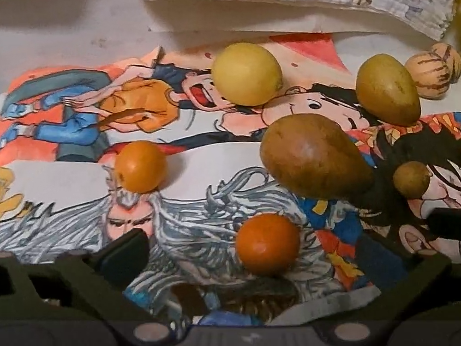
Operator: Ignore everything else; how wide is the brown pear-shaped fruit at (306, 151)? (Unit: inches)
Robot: 2 inches
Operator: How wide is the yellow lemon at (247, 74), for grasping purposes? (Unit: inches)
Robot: 2 inches
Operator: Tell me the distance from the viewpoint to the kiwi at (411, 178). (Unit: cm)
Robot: 22 centimeters
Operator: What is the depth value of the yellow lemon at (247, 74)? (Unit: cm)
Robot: 28 centimeters
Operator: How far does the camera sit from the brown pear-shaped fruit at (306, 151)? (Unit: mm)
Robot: 201 millimeters
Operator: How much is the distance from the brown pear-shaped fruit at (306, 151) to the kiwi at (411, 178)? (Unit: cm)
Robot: 8 centimeters
